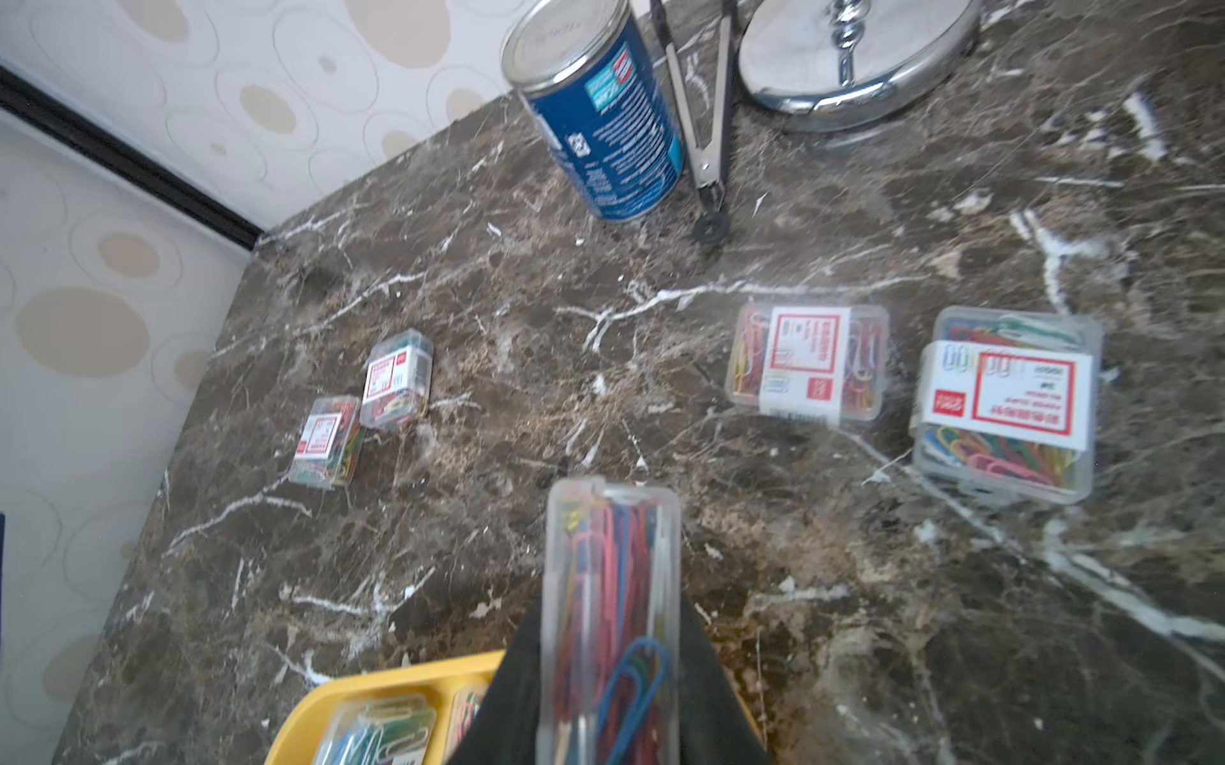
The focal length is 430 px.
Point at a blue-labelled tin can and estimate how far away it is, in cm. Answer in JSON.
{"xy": [576, 62], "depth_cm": 23.2}
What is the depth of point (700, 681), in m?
0.069
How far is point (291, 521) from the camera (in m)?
0.373
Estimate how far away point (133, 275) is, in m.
0.569
